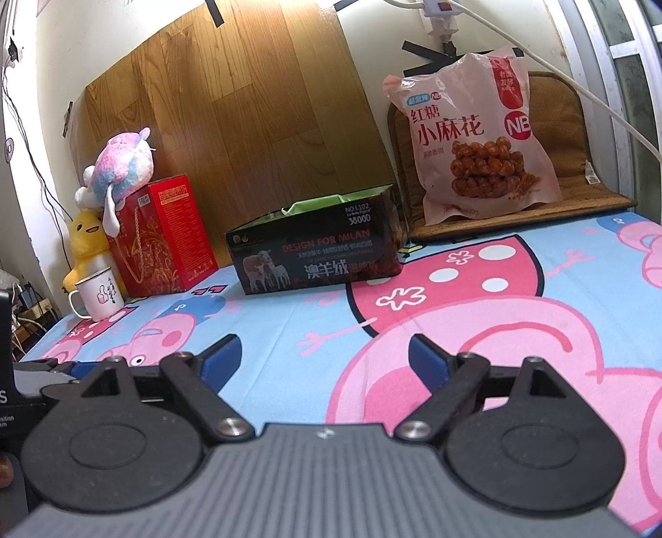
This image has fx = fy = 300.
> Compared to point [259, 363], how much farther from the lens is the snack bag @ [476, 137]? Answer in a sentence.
The snack bag @ [476, 137] sits deeper in the scene than point [259, 363], by 12.2cm.
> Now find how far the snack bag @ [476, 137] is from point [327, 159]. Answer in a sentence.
Going straight from point [327, 159] to the snack bag @ [476, 137] covers 24.1cm.
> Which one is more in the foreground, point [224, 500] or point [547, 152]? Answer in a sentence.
Between point [224, 500] and point [547, 152], the one more in the foreground is point [224, 500].
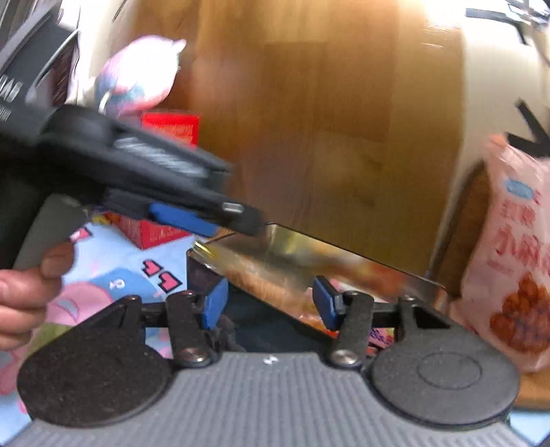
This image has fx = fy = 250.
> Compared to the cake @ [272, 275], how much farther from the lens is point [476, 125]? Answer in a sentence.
Point [476, 125] sits deeper in the scene than the cake @ [272, 275], by 3.8cm.
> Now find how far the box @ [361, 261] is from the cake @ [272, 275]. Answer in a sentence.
Going straight from the cake @ [272, 275] to the box @ [361, 261] covers 9.9cm.
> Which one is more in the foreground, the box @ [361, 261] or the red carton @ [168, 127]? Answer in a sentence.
Between the box @ [361, 261] and the red carton @ [168, 127], the one more in the foreground is the box.
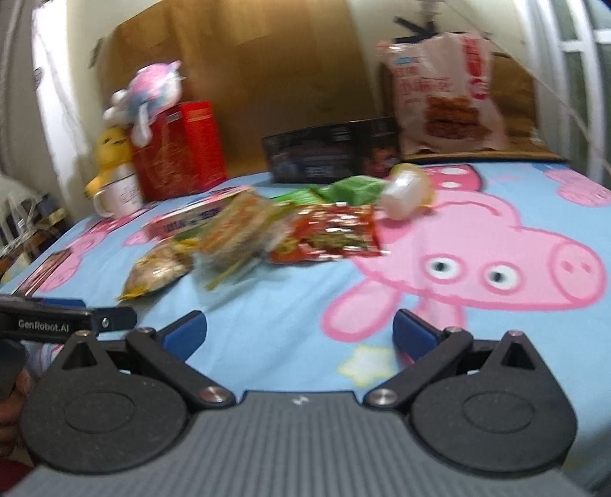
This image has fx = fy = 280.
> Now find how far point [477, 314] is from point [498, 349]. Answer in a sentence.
Going straight from point [498, 349] to point [477, 314] covers 7.8cm.
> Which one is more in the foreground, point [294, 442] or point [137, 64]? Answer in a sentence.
Between point [294, 442] and point [137, 64], the one more in the foreground is point [294, 442].
